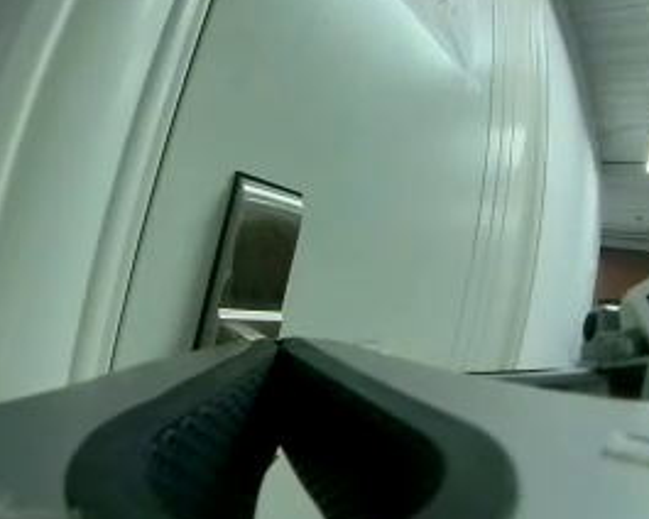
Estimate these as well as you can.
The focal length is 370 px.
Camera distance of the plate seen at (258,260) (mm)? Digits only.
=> 289
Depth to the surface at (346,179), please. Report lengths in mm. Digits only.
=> 360
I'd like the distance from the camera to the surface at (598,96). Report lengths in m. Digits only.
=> 2.027
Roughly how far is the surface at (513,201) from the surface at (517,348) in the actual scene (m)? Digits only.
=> 0.407
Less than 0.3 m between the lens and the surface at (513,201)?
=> no
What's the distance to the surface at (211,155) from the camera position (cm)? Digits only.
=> 24.8
